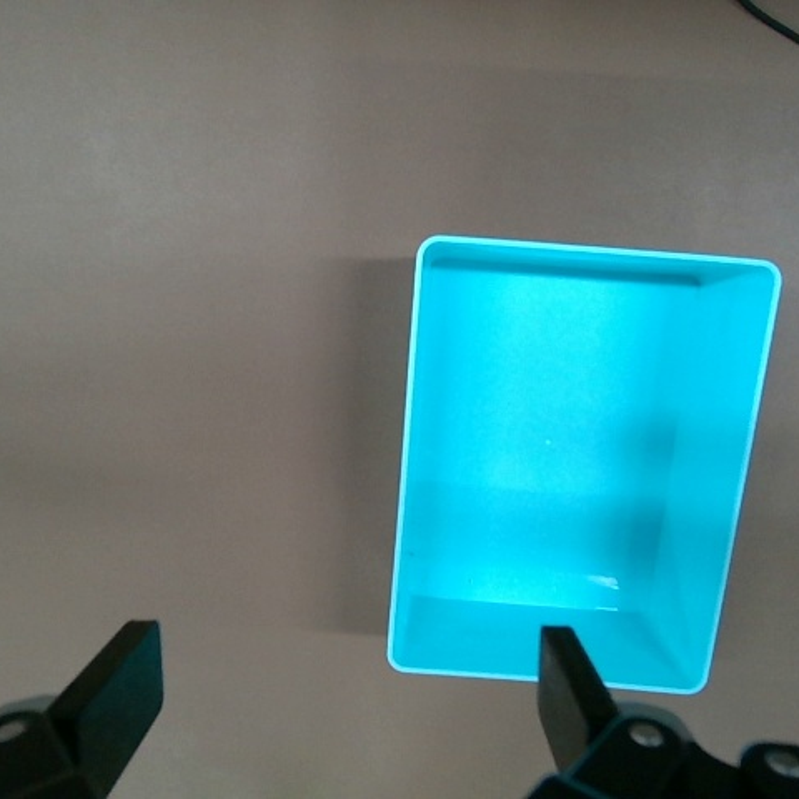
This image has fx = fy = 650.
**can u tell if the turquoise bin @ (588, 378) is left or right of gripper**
Looks like right.

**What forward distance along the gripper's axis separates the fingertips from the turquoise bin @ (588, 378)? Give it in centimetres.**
About 37.6 cm along the axis.

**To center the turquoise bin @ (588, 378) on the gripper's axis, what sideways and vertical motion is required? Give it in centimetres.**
The gripper should go 17.2 cm to the right and 3.6 cm up.

